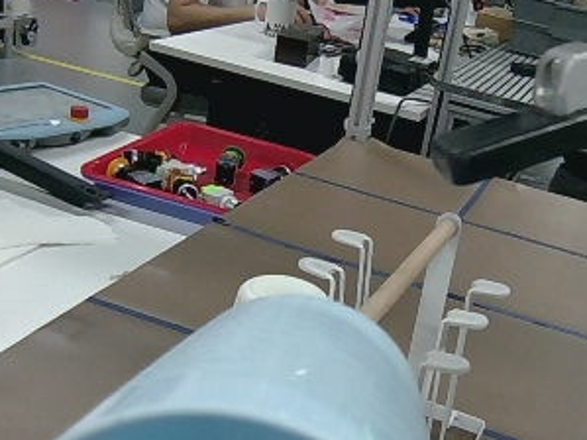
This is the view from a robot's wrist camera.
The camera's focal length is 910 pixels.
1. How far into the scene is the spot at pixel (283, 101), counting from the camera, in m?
I'd say 2.192 m.
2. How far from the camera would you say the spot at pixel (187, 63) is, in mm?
It's 2640 mm away.
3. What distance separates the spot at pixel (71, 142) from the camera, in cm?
141.4 cm or so.
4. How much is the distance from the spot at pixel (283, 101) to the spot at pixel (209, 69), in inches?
Just about 9.9 in.
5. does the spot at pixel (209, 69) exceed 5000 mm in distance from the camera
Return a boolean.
False
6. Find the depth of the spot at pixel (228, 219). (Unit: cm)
I'd say 107.9 cm.
